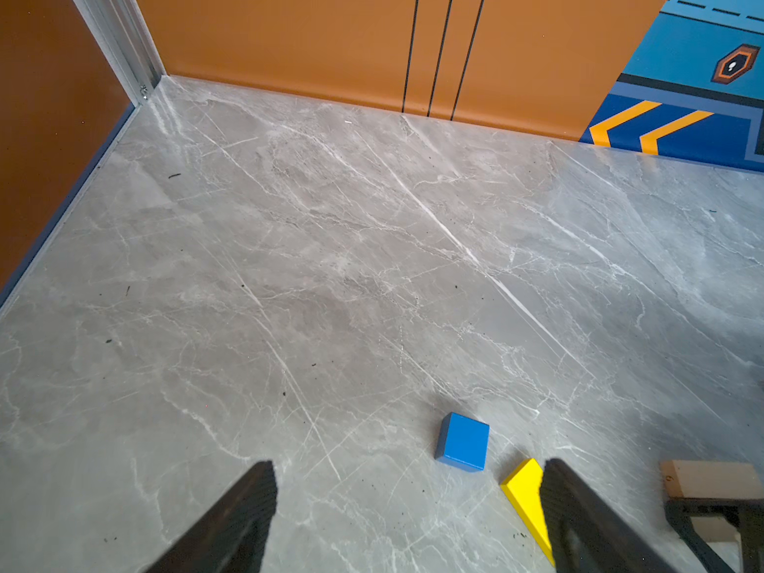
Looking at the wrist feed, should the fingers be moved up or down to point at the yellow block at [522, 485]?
Down
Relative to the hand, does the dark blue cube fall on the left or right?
Right
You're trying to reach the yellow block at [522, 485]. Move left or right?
Right
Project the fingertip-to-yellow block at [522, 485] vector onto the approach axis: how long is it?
9.4 cm
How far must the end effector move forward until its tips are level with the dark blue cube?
10.6 cm
